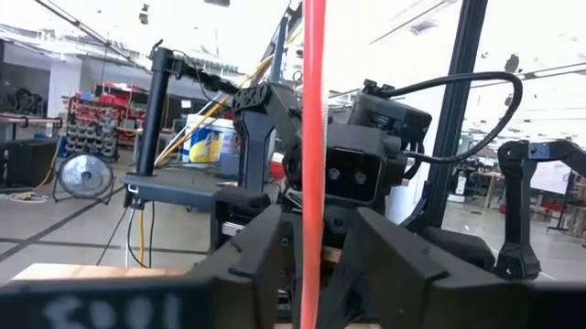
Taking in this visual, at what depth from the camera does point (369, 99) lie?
256 mm

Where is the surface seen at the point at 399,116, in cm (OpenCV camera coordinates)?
(8.6, -4.2, 24.6)

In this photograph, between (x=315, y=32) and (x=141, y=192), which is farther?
(x=141, y=192)

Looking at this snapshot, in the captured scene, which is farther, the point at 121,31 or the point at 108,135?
the point at 121,31

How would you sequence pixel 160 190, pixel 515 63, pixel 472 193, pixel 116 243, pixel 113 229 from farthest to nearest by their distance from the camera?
pixel 472 193, pixel 515 63, pixel 113 229, pixel 116 243, pixel 160 190

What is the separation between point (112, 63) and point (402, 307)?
610.6cm

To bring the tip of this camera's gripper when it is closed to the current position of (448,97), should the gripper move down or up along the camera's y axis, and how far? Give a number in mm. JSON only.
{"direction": "up", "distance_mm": 151}

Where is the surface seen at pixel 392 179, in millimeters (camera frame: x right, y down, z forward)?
(66, 8, 202)

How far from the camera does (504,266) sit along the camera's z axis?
2.161 ft

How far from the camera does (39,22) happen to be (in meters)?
4.725

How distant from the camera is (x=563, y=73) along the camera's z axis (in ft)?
11.967

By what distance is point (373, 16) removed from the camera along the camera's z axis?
12.312ft

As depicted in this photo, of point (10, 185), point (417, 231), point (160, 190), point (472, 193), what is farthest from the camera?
point (472, 193)

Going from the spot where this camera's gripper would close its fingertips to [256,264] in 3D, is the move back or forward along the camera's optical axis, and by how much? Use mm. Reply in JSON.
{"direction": "back", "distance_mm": 45}

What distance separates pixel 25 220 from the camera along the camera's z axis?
9.026 ft

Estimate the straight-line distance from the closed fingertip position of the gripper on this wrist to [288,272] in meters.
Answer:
0.101

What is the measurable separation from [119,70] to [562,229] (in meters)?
7.704

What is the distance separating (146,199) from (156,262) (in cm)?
168.6

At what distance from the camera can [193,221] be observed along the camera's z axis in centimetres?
323.3

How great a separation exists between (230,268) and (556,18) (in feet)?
15.397

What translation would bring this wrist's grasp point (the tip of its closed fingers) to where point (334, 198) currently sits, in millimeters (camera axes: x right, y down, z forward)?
(18, 4, 106)

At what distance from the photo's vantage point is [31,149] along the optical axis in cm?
334.4

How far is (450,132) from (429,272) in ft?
1.835

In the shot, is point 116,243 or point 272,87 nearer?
point 272,87

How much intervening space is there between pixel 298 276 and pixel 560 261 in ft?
15.588

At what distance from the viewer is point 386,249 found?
7.9 centimetres

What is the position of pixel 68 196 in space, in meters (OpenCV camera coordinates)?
(-2.742, 0.346, 3.537)
